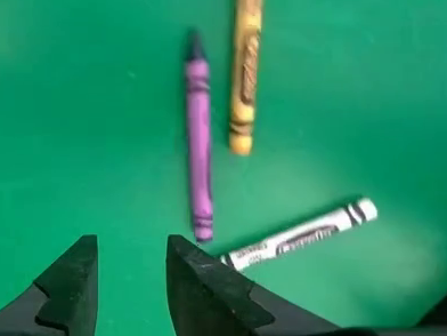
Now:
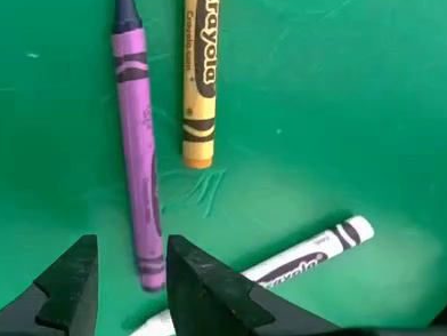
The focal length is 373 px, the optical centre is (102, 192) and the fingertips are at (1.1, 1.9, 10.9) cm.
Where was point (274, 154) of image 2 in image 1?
[298, 148]
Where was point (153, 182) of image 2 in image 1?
[207, 162]
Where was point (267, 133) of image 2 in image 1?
[293, 132]
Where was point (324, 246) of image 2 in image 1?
[336, 220]
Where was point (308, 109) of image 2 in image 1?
[325, 115]
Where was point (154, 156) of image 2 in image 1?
[209, 147]
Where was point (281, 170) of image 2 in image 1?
[303, 160]
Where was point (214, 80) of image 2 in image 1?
[252, 94]
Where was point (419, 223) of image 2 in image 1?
[418, 209]
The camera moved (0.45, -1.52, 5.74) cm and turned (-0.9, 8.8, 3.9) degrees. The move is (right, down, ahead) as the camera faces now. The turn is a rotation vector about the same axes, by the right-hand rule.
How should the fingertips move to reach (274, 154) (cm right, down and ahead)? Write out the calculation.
In image 1: (298, 148)
Lens distortion: small
With the camera's turn undone = (298, 148) rotated by (0.9, -8.8, -3.9) degrees = (227, 134)
Disparity in x = 227 - 274 = -47 px
Pixels from centre = 227 - 102 = 125 px
Depth = (focal length * move right - pixels from centre * move ahead) / disparity = (373 * 0.45 - 125 * 5.74) / (-47) = (167.85 - 717.5) / (-47) = -549.65 / (-47) = 11.7 cm
Right of the camera = (x - centre x) * depth / focal length = (274 - 102) * 11.7 / 373 = 5.4 cm
Down from the camera = (y - centre y) * depth / focal length = (154 - 192) * 11.7 / 373 = -1.2 cm
Offset = (right, down, depth) - fingertips = (5.4, -1.2, 11.7) - (1.1, 1.9, 10.9) = (4.3, -3.1, 0.8) cm
Between the fingers? no
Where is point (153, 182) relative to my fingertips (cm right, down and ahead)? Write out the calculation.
In image 1: (207, 162)
Lens distortion: small
With the camera's turn undone = (207, 162) rotated by (0.9, -8.8, -3.9) degrees = (145, 152)
Disparity in y = 152 - 182 = -30 px
Pixels from centre = 152 - 192 = -40 px
Depth = (focal length * move down - pixels from centre * move ahead) / disparity = (373 * (-1.52) - (-40) * 5.74) / (-30) = (-566.96 - (-229.6)) / (-30) = -337.36 / (-30) = 11.2 cm
Right of the camera = (x - centre x) * depth / focal length = (153 - 102) * 11.2 / 373 = 1.5 cm
Down from the camera = (y - centre y) * depth / focal length = (182 - 192) * 11.2 / 373 = -0.3 cm
Offset = (right, down, depth) - fingertips = (1.5, -0.3, 11.2) - (1.1, 1.9, 10.9) = (0.4, -2.2, 0.3) cm
Between the fingers? no
